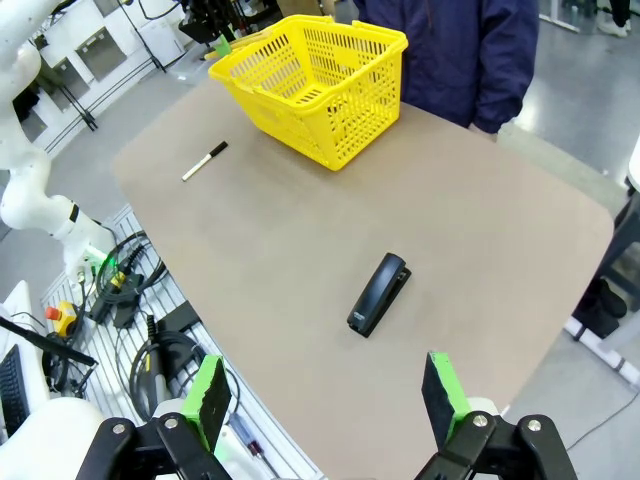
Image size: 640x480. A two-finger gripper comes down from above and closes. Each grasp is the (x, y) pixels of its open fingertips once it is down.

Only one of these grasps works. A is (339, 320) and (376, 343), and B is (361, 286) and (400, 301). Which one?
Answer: B

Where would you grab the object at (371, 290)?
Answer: [[357, 292], [404, 295]]

